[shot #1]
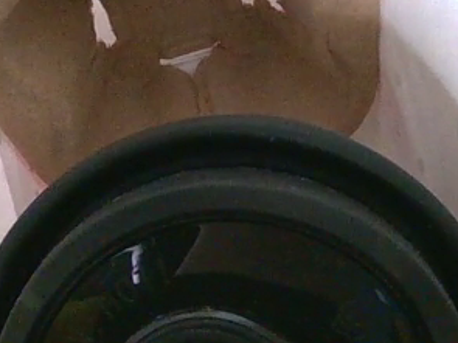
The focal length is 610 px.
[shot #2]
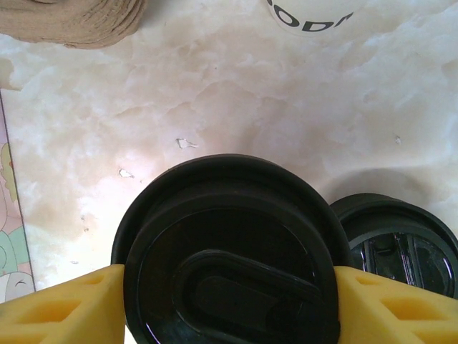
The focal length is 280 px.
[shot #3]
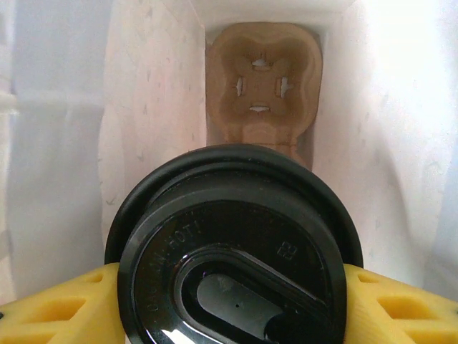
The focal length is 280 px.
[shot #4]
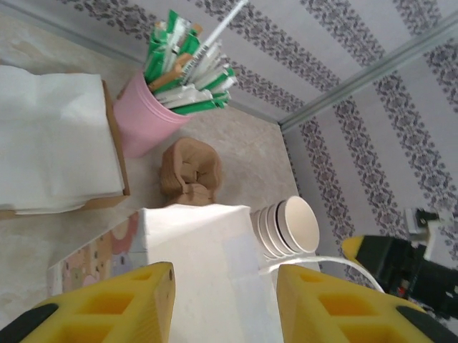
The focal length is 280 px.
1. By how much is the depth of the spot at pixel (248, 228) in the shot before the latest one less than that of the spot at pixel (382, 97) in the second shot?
4.6 in
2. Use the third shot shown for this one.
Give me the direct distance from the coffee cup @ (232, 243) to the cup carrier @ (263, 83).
around 9.9 in
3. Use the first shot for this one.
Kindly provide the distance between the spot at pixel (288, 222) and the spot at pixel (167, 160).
around 0.8 in
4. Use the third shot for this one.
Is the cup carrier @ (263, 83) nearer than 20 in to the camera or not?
yep
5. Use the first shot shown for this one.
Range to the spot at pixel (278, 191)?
around 3.0 in
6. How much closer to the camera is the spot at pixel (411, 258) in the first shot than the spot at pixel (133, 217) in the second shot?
0.9 in
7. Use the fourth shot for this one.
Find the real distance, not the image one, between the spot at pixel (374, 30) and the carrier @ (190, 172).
around 23.3 in
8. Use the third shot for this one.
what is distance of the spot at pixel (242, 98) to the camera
around 11.8 in
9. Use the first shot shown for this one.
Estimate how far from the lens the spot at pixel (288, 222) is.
around 3.0 in
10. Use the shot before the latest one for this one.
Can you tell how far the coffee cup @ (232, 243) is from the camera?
around 3.1 in
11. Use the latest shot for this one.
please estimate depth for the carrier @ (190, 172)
around 21.5 in
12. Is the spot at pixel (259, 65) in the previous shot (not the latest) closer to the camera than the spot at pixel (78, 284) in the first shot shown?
nope
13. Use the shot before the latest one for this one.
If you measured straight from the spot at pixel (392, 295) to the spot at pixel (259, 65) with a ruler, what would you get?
around 10.5 in
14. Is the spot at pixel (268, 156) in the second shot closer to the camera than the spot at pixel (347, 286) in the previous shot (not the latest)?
nope
